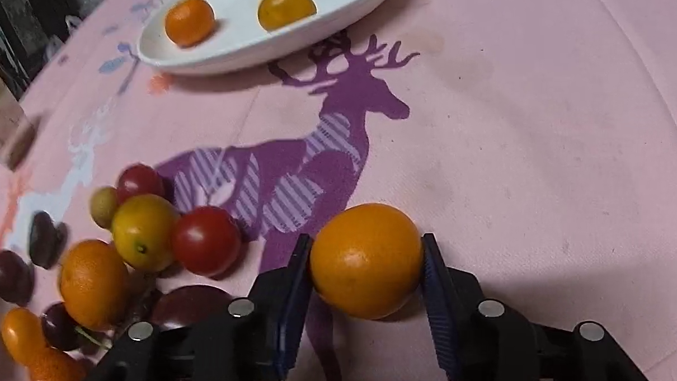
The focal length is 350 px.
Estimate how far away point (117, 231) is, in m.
0.12
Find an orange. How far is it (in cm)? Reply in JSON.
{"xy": [366, 259], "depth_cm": 9.6}
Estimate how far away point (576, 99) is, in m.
0.15
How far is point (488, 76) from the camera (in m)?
0.18
